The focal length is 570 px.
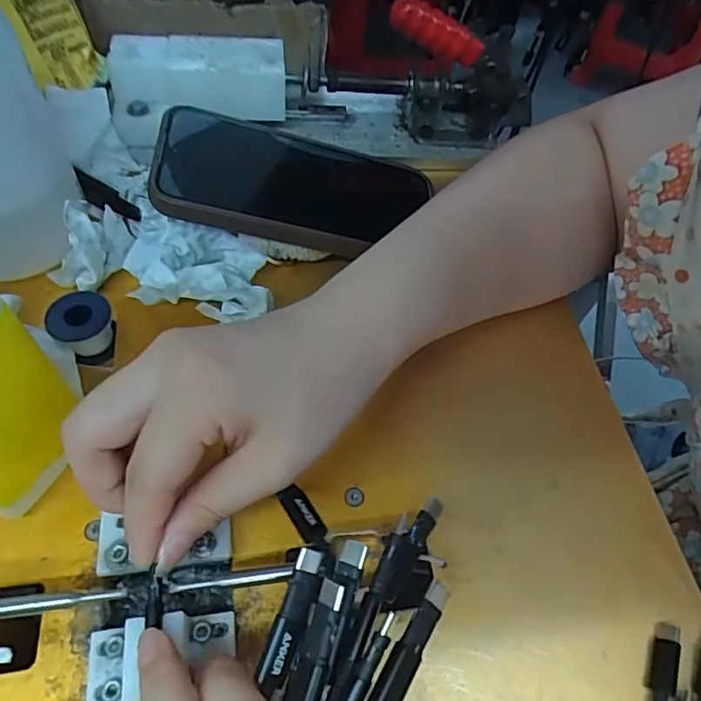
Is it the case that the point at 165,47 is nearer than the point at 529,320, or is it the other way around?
the point at 529,320

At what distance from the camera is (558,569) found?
0.24 metres

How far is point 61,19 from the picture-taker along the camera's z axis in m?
0.35

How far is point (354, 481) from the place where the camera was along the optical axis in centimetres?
25.8

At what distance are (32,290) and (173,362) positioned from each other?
0.555 feet

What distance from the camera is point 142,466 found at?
0.18m

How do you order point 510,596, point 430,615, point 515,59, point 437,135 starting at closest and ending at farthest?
point 430,615, point 510,596, point 437,135, point 515,59

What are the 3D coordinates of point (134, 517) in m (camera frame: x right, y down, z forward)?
(-0.071, 0.055, 0.186)

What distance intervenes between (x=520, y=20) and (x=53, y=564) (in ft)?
2.23

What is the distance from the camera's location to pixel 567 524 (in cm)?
25.5

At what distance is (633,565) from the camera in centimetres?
24.7

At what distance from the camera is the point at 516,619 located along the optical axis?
0.759ft

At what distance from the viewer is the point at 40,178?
27.4 cm

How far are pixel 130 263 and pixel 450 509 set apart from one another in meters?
0.21

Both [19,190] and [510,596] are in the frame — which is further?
[19,190]

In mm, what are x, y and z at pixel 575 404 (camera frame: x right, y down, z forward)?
(114, 28, 287)

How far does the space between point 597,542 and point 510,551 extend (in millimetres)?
41

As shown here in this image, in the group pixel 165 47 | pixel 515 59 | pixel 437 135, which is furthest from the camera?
pixel 515 59

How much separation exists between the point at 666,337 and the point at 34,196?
1.080 ft

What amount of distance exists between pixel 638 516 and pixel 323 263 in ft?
0.67

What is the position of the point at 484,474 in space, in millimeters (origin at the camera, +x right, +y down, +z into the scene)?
(63, 58, 264)

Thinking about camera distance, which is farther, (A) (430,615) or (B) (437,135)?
(B) (437,135)

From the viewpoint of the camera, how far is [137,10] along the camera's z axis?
0.38 meters
